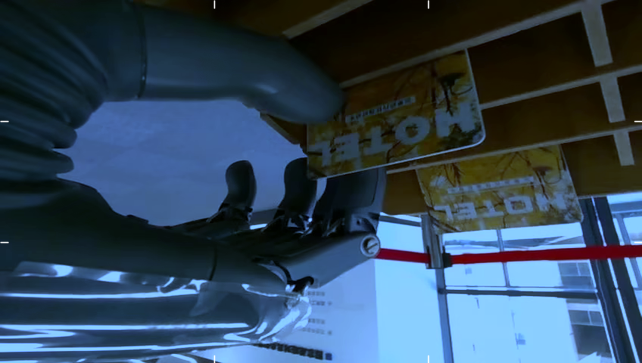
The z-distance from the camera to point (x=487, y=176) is 110mm.
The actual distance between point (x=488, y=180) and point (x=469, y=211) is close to 12mm.
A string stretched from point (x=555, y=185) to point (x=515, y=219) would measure 16mm.
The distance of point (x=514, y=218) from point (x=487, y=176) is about 16mm.
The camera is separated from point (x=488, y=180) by 110mm.
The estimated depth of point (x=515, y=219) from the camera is 107mm.
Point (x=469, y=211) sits 113mm from the camera.
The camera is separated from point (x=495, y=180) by 109mm.
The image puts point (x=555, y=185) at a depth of 101mm.
